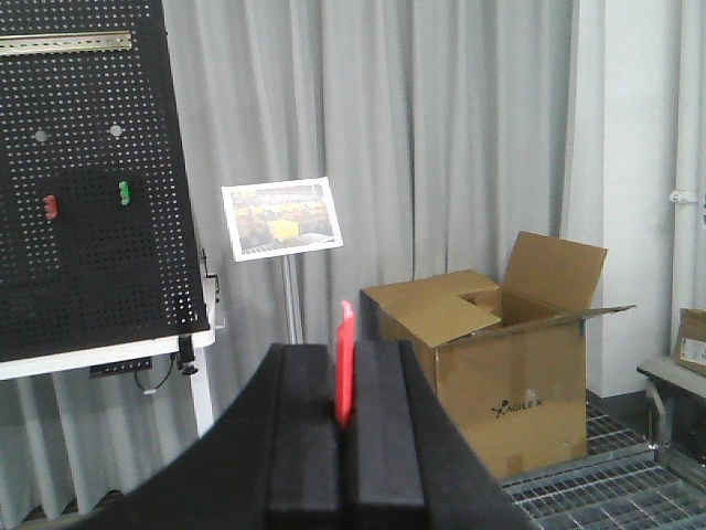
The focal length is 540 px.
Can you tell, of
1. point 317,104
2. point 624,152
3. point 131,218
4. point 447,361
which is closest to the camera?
point 131,218

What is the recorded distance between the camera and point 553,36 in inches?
78.39

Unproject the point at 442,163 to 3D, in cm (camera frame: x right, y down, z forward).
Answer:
(39.5, -30.1, 208.2)

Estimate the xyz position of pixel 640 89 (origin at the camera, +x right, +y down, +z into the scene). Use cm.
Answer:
(111.8, -56.8, 203.5)

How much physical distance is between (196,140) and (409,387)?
178.5 cm

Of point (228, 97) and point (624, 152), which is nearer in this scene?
point (228, 97)

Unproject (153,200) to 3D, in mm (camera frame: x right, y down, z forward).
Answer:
(-392, -89, 1151)

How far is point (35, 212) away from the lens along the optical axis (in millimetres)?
1106

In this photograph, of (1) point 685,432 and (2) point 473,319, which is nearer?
(2) point 473,319

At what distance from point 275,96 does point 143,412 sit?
117.3cm

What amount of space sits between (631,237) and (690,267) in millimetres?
222

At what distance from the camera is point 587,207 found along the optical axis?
2.122 meters

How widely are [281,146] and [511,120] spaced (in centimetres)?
86.6

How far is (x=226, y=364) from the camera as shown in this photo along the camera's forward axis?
1948mm

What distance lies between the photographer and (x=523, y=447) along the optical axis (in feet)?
5.314

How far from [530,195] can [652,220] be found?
49.1 cm

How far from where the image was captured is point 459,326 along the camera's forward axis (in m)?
1.555

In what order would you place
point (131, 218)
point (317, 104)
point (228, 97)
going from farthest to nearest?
point (317, 104)
point (228, 97)
point (131, 218)

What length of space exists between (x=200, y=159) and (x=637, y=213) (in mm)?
1645

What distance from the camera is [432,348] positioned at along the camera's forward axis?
4.900 ft

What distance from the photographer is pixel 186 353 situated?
1.189 metres

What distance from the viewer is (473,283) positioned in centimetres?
206.4

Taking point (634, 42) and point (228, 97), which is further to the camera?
point (634, 42)
